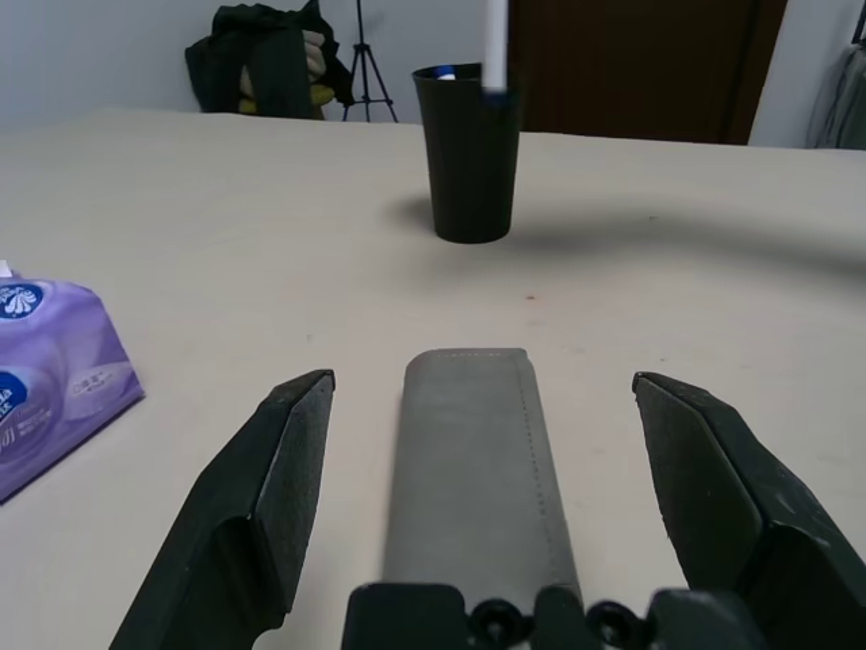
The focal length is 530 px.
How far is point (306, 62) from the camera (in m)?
1.65
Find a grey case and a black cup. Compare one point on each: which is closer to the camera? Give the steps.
Grey case: at (476, 524), depth ~ 16.5 cm
Black cup: at (470, 129), depth ~ 35.1 cm
Compare the depths: 16.5 < 35.1
Closer: grey case
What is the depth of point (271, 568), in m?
0.08
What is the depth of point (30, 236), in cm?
46.8
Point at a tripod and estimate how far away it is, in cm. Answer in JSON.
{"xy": [361, 50], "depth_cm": 226.1}
